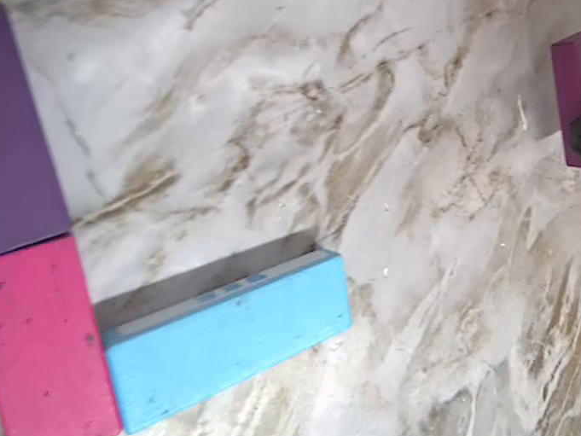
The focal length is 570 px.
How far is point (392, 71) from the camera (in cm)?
24.6
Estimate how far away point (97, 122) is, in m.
0.178
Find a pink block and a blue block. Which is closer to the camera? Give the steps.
Pink block: at (26, 288), depth ≈ 15.6 cm
Blue block: at (209, 342), depth ≈ 19.0 cm
Comparison: 15.6 < 19.0
Closer to the camera: pink block
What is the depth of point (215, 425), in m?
0.208
